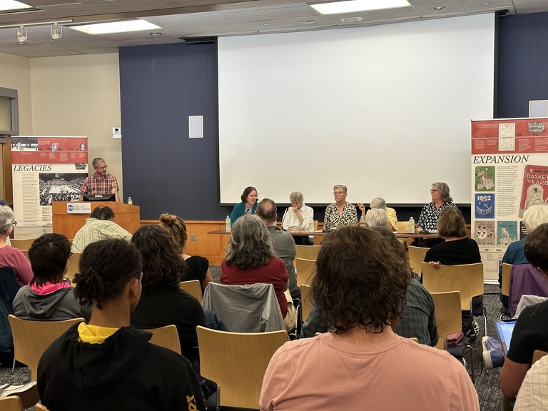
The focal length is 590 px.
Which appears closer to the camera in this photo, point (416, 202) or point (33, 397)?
point (33, 397)

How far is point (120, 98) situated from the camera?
10.8 metres

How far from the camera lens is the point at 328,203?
31.2ft

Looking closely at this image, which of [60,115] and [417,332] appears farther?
[60,115]

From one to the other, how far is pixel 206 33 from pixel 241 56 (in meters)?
0.68

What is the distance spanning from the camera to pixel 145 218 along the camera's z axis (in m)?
10.8

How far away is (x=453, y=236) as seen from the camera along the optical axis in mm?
4797

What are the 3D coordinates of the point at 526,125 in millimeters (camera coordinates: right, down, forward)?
(3259, -1037, 7641)

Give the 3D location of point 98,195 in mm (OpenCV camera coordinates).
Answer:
(-2775, -163, 9328)

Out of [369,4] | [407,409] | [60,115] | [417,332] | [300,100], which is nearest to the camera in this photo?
[407,409]

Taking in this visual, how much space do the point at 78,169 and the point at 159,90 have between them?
79.4 inches

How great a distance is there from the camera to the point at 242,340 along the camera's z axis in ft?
8.95

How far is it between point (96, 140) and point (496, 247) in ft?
24.3

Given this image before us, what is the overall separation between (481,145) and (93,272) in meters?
7.00

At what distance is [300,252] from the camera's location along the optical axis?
6336 millimetres

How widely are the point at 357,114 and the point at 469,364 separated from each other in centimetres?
520

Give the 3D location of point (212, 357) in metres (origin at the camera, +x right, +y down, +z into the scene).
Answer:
(-0.30, 0.73, 2.84)

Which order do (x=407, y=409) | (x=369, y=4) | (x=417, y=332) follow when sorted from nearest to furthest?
1. (x=407, y=409)
2. (x=417, y=332)
3. (x=369, y=4)

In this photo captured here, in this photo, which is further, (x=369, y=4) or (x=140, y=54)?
(x=140, y=54)

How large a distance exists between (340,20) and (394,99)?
4.73 ft

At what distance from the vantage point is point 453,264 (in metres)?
4.78

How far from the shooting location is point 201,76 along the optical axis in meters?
10.3

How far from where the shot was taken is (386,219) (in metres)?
4.79
